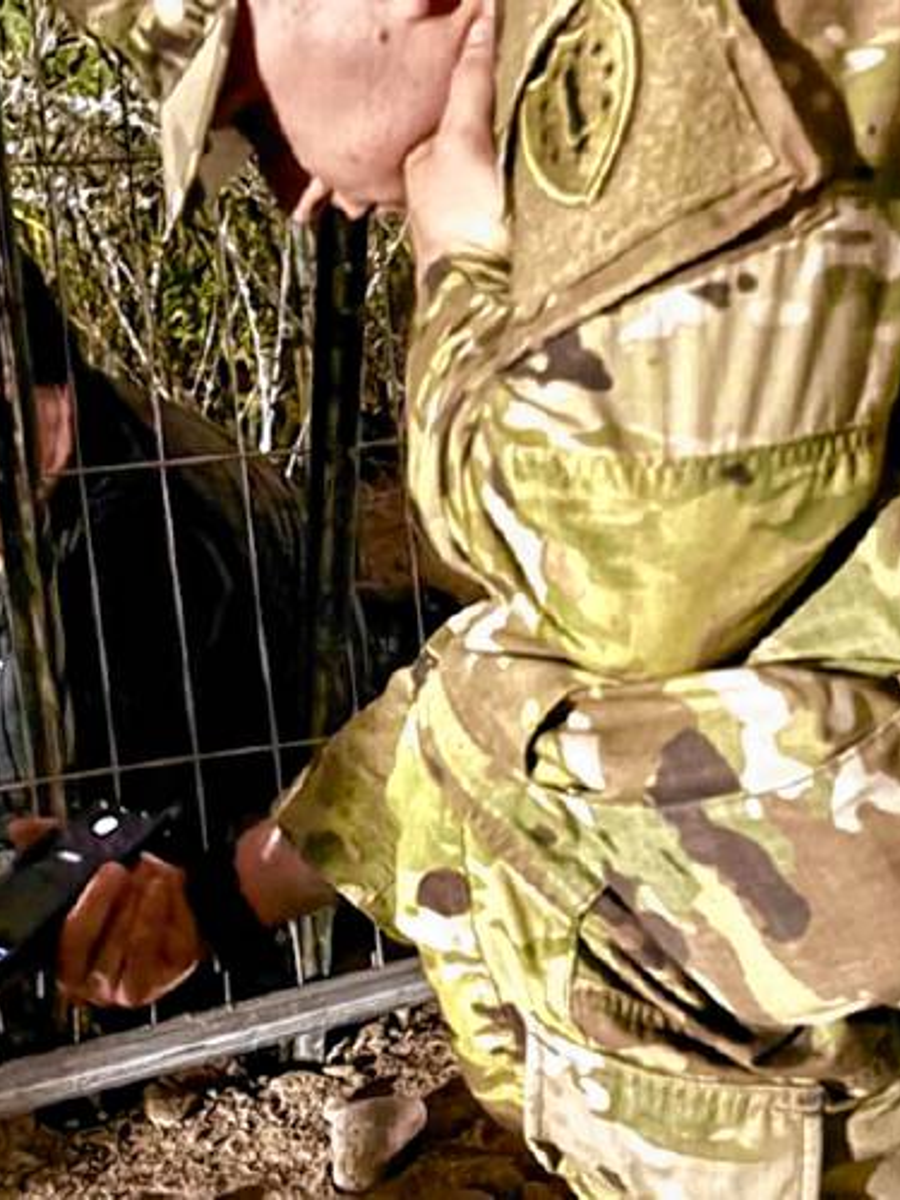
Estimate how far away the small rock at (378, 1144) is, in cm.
189.1
